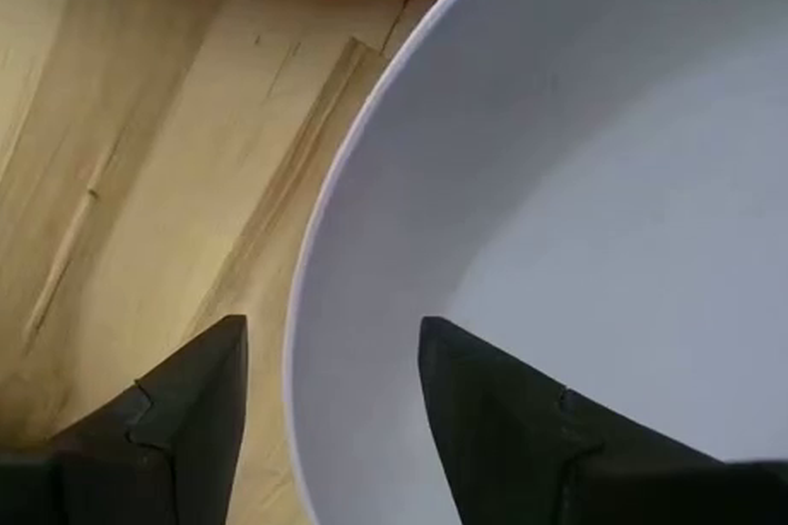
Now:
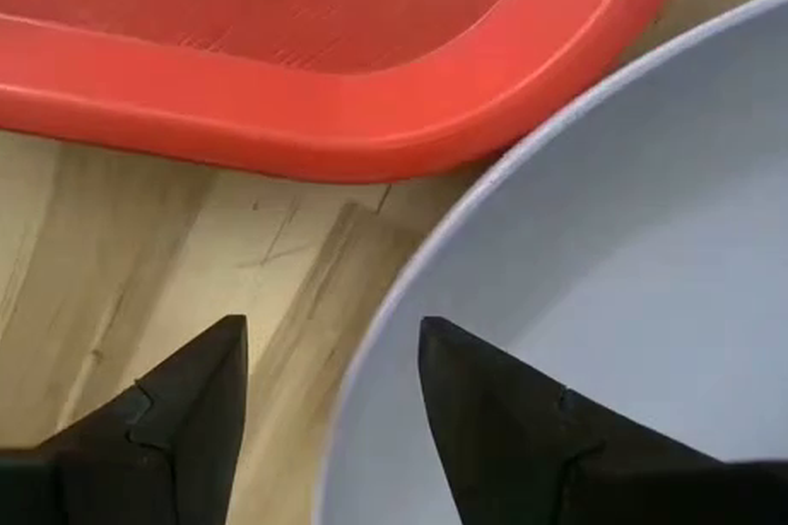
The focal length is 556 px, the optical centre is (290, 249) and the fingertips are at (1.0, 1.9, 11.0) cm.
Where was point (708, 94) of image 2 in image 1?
out of view
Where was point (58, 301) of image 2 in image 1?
[60, 134]
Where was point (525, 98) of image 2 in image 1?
out of view
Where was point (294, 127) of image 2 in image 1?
out of view
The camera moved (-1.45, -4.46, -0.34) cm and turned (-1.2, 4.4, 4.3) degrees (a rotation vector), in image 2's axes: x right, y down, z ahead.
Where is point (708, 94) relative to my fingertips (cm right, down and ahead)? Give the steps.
In image 1: out of view, so can't triangulate
Depth by eye ~ 12.1 cm
Right of the camera = (x - centre x) * depth / focal length = (708 - 290) * 12.1 / 556 = 9.1 cm
Down from the camera = (y - centre y) * depth / focal length = (94 - 249) * 12.1 / 556 = -3.4 cm
From the fingertips = (right, down, depth) - fingertips = (9.1, -3.4, 12.1) - (1.0, 1.9, 11.0) = (8.1, -5.3, 1.1) cm
Between the fingers? no
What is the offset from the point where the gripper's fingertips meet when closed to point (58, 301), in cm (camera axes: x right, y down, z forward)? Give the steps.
In image 1: (60, 134)
Lens distortion: small
With the camera's turn undone = (60, 134) rotated by (1.2, -4.4, -4.3) degrees = (-2, 137)
Parallax in y = 137 - 301 = -164 px
Pixels from centre = 137 - 249 = -112 px
Depth = (focal length * move down - pixels from centre * move ahead) / parallax = (556 * (-4.46) - (-112) * (-0.34)) / (-164) = (-2479.76 - 38.08) / (-164) = -2517.84 / (-164) = 15.4 cm
Right of the camera = (x - centre x) * depth / focal length = (58 - 290) * 15.4 / 556 = -6.4 cm
Down from the camera = (y - centre y) * depth / focal length = (301 - 249) * 15.4 / 556 = 1.4 cm
From the fingertips = (right, down, depth) - fingertips = (-6.4, 1.4, 15.4) - (1.0, 1.9, 11.0) = (-7.4, -0.5, 4.4) cm
Between the fingers? no
